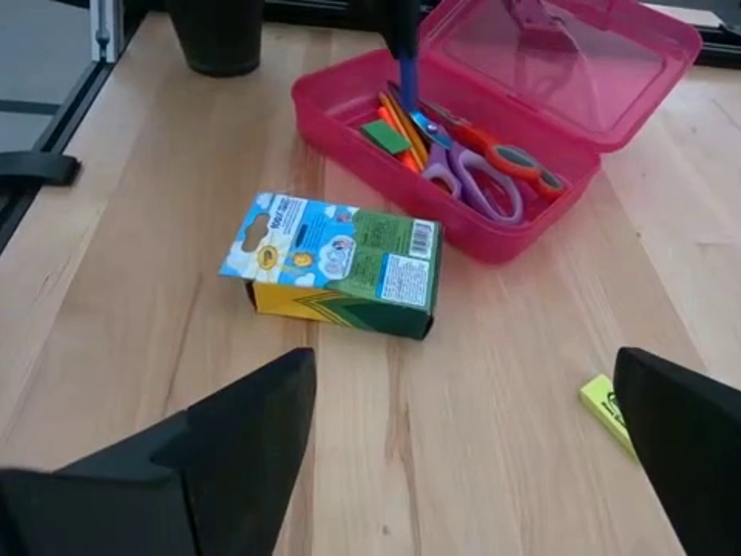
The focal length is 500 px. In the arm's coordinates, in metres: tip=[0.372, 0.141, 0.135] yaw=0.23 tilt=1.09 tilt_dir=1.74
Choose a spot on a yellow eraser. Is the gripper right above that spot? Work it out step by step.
Yellow eraser: at (596, 394)
Going straight down, the gripper lands at: (403, 541)
Gap right in the image ≈ 0.104 m
Gap up in the image ≈ 0.075 m
Image right, in the arm's axes = (cos(yaw), sin(yaw)) = (cos(0.23), sin(0.23)) = (0.974, 0.228)
Image up, in the arm's axes = (-sin(yaw), cos(yaw)) = (-0.228, 0.974)
Move = gap right * image right + gap up * image up = 0.104 * (0.974, 0.228) + 0.075 * (-0.228, 0.974) = (0.084, 0.097) m
Target = tip + move = (0.372, 0.141) + (0.084, 0.097) = (0.456, 0.238) m
Length of the move = sqrt(0.084^2 + 0.097^2) = 0.128 m
Lined up (within 0.02 m)? 0.128 >= 0.02, so no
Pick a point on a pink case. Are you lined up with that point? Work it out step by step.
Pink case: at (562, 99)
Going straight down, the gripper lands at: (403, 541)
Gap right in the image ≈ 0.122 m
Gap up in the image ≈ 0.326 m
Image right, in the arm's axes = (cos(yaw), sin(yaw)) = (cos(0.23), sin(0.23)) = (0.974, 0.228)
Image up, in the arm's axes = (-sin(yaw), cos(yaw)) = (-0.228, 0.974)
Move = gap right * image right + gap up * image up = 0.122 * (0.974, 0.228) + 0.326 * (-0.228, 0.974) = (0.044, 0.345) m
Target = tip + move = (0.372, 0.141) + (0.044, 0.345) = (0.416, 0.486) m
Length of the move = sqrt(0.044^2 + 0.345^2) = 0.348 m
Lined up (within 0.02 m)? 0.348 >= 0.02, so no
